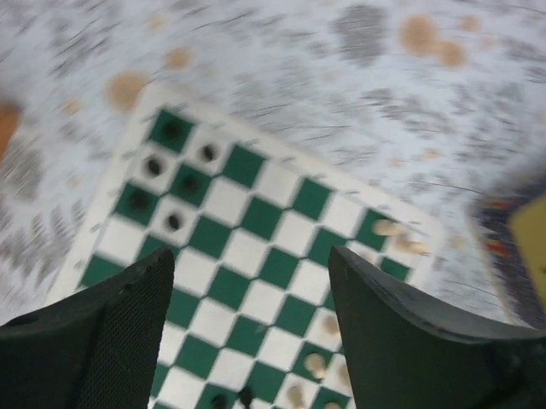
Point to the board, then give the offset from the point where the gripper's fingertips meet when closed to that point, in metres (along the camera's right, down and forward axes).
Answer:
(262, 217), offset (-0.002, -0.007, 0.207)

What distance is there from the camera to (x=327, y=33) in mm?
360

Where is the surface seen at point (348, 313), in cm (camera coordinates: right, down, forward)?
(2.5, 3.6, 12.3)

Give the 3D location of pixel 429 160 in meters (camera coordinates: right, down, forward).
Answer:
(0.160, -0.045, 0.385)

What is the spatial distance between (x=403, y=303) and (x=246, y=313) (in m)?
0.288

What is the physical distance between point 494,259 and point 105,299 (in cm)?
40.3

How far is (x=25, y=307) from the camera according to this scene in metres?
0.324

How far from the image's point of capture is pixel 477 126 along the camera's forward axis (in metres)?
0.392

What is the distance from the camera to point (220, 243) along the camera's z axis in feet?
1.150

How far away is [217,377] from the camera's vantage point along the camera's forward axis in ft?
1.172

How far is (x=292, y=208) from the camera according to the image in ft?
1.183

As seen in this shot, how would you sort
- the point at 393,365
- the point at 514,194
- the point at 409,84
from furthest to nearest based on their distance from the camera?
the point at 514,194 → the point at 409,84 → the point at 393,365

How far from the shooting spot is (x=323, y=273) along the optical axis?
37.0cm

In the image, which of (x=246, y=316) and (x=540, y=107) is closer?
(x=246, y=316)

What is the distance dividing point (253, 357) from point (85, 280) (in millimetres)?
177

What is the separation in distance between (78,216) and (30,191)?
1.84 inches

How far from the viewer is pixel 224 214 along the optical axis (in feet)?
1.148

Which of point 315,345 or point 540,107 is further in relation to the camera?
point 540,107
